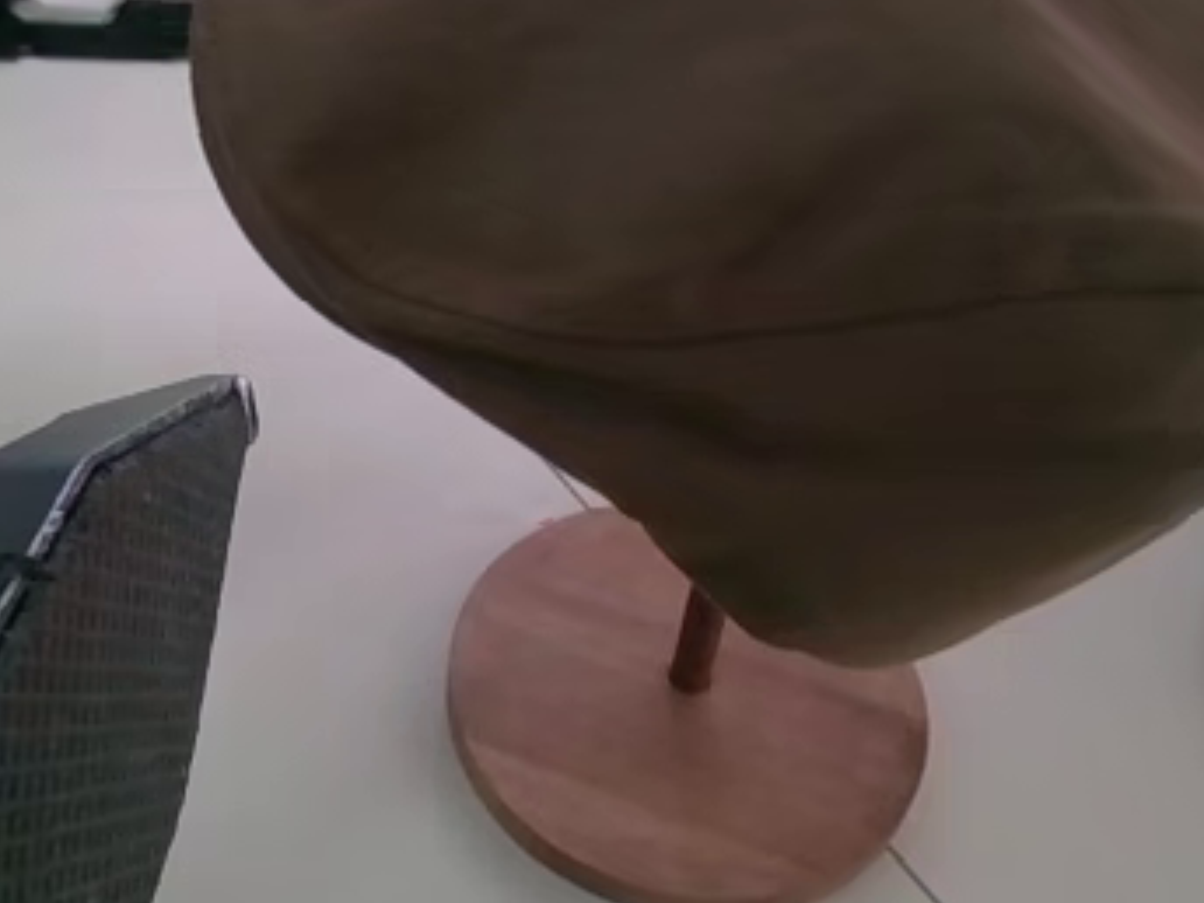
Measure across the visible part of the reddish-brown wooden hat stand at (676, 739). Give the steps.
True size ≈ 13.2 cm
Edges: (457, 626), (883, 847)
Size in pixels = √((883 - 457)² + (847 - 626)²) = 480 px
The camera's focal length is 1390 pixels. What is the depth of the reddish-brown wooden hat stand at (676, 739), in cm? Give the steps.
Depth = focal length · true size / size in pixels = 1390 · 13.2 / 480 = 38.2 cm
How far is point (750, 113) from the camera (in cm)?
21.5
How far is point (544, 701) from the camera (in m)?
0.390
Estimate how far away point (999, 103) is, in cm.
20.2
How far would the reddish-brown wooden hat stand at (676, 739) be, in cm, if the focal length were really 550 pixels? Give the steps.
Depth = focal length · true size / size in pixels = 550 · 13.2 / 480 = 15.1 cm
